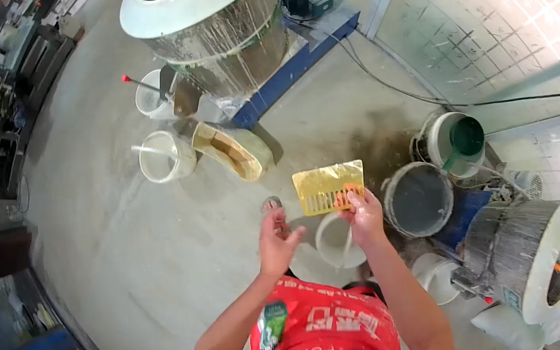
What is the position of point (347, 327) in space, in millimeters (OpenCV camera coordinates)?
(147, 356, 459)

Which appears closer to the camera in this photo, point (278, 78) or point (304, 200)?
point (304, 200)

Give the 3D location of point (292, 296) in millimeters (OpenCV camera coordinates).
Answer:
(27, 323, 577)

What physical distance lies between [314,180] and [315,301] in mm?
324

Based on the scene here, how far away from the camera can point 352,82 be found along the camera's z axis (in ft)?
4.17

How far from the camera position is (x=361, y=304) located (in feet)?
1.88

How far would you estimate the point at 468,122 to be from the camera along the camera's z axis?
92.4 centimetres

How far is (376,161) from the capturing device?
1.27 metres

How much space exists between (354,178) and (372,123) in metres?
0.90

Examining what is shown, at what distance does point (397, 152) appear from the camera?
1.26 meters

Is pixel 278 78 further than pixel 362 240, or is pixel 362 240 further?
pixel 278 78

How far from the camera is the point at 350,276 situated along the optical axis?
46.24 inches

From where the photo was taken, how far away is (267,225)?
19.65 inches

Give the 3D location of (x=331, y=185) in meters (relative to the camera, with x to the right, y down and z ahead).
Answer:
(0.112, 0.022, 0.511)

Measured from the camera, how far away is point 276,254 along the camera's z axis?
0.45 metres

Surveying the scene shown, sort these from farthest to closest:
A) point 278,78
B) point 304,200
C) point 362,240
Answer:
point 278,78
point 304,200
point 362,240

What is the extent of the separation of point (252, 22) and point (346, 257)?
858 mm

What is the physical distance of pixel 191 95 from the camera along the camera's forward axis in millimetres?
943

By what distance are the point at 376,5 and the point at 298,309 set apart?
1433 mm

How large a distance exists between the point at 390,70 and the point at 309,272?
130.4cm

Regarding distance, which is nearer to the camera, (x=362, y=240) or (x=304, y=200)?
(x=362, y=240)

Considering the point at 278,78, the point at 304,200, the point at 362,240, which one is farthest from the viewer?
the point at 278,78

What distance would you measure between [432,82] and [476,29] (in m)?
0.58
